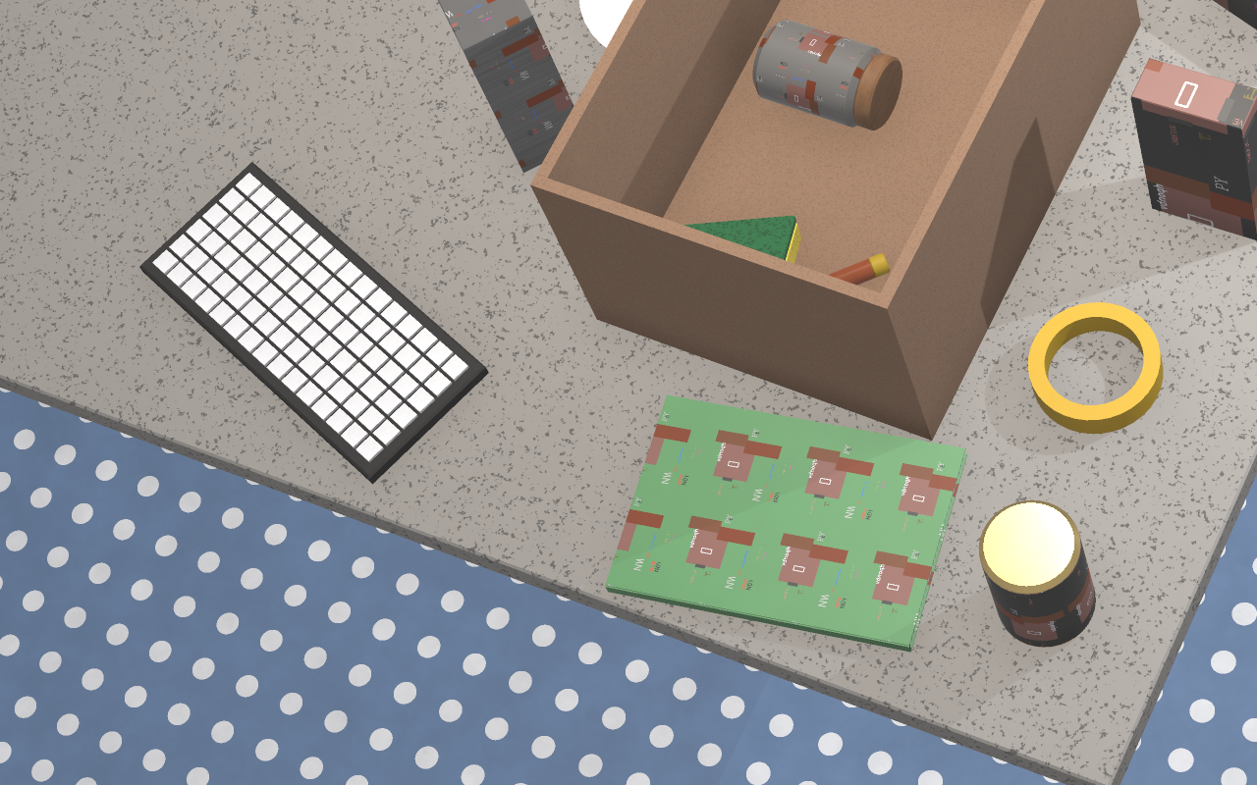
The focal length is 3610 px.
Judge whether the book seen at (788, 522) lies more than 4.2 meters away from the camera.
No.
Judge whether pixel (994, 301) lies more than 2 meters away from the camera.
Yes.
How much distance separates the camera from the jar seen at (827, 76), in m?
2.88 meters.
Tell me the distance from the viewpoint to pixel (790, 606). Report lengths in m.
2.74 meters.
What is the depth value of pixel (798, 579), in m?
2.75 meters.
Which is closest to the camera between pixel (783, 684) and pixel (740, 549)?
Pixel (740, 549).
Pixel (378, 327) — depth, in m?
2.92 meters.
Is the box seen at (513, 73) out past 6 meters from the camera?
No.
